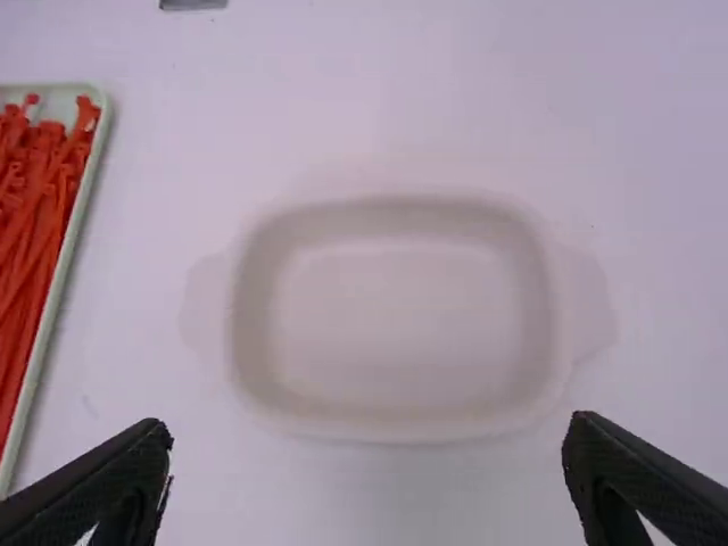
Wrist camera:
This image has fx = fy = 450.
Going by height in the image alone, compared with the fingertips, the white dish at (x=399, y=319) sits higher.
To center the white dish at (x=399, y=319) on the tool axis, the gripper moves 2.0 cm to the right and 7.2 cm down.
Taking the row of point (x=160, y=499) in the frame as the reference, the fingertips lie above it.
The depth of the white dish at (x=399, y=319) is 27.9 cm.
